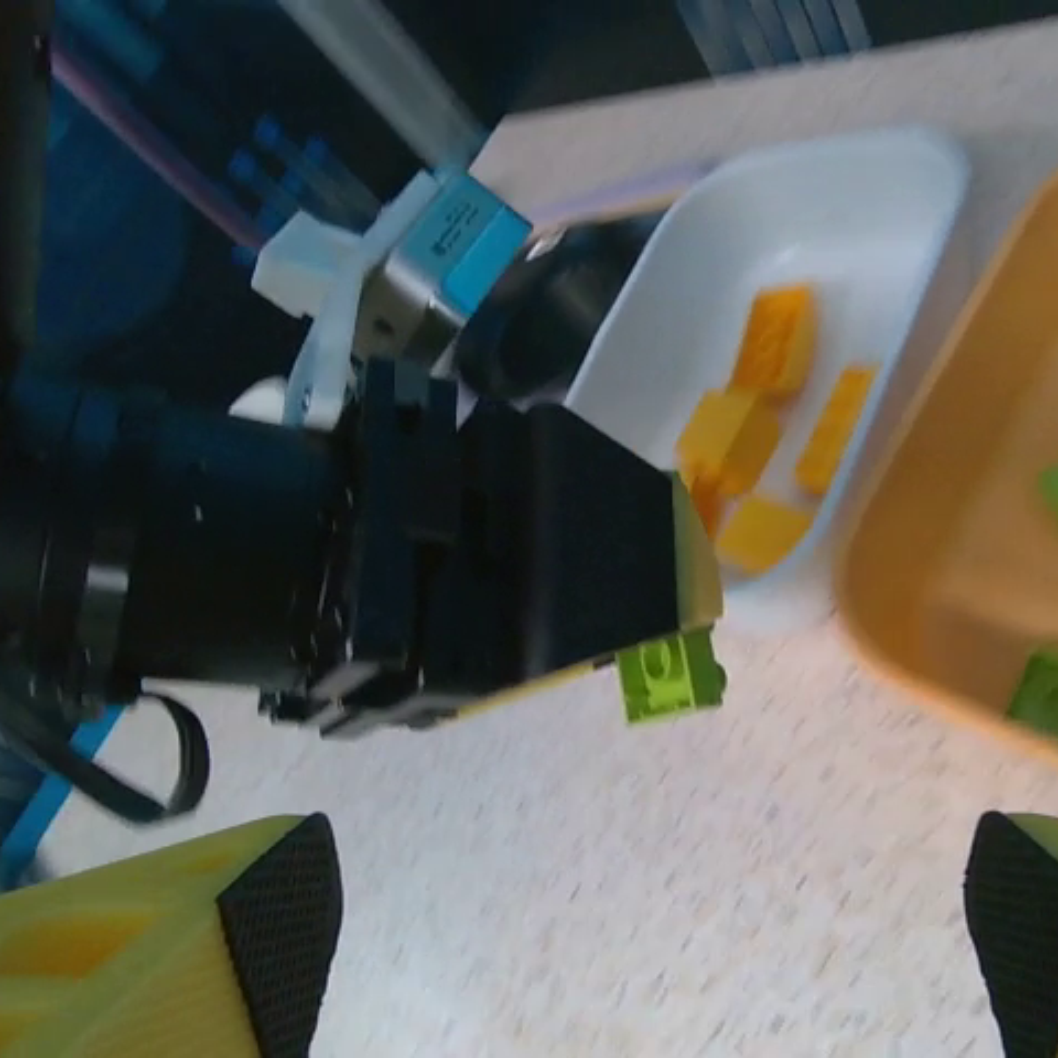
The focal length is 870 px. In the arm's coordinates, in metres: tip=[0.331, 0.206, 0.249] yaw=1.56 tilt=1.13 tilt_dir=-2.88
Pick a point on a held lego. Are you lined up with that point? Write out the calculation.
Held lego: at (671, 675)
Spot straight below the gripper: (1045, 1028)
Error right in the image: about -0.049 m
Error up in the image: about 0.071 m
Image right, in the arm's axes = (cos(yaw), sin(yaw)) = (cos(1.56), sin(1.56)) = (0.011, 1.000)
Image up, in the arm's axes = (-sin(yaw), cos(yaw)) = (-1.000, 0.011)
Move = error right * image right + error up * image up = -0.049 * (0.011, 1.000) + 0.071 * (-1.000, 0.011) = (-0.072, -0.048) m
New position = tip + move = (0.331, 0.206) + (-0.072, -0.048) = (0.259, 0.158) m
Distance to move = sqrt((-0.072)^2 + (-0.048)^2) = 0.087 m
Lined up (within 0.02 m)? 0.087 >= 0.02, so no
